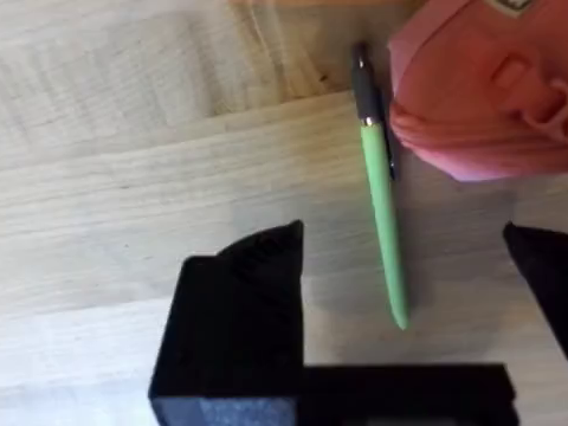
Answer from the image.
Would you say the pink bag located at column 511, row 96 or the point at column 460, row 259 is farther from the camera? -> The point at column 460, row 259
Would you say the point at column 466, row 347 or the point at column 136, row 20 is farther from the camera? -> The point at column 466, row 347
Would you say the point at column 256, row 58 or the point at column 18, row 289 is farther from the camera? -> The point at column 18, row 289
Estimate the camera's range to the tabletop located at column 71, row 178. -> Around 22.7 centimetres
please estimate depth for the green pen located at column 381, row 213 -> Around 21.3 centimetres
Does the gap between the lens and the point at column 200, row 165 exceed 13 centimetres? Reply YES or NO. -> YES
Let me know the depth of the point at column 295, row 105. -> Around 20.5 centimetres
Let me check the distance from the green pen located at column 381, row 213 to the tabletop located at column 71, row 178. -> Around 15.9 centimetres
